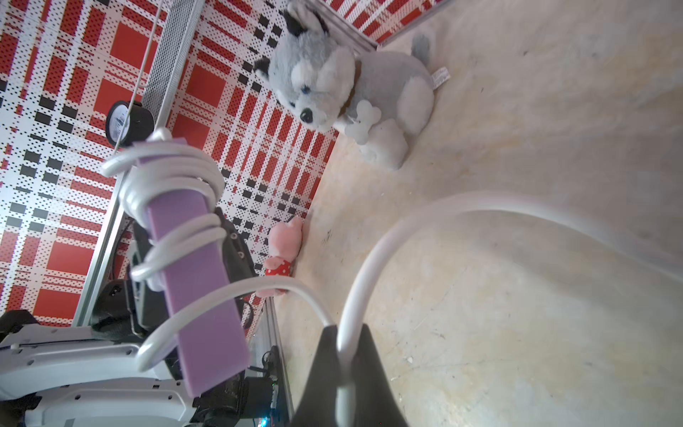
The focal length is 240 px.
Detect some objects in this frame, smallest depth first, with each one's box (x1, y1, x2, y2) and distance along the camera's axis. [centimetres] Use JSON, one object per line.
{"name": "gray husky plush toy", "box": [255, 0, 434, 169], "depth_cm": 31.8}
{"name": "round black gauge", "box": [105, 101, 154, 147], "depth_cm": 47.4}
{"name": "pink plush toy", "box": [256, 216, 303, 298], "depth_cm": 61.3}

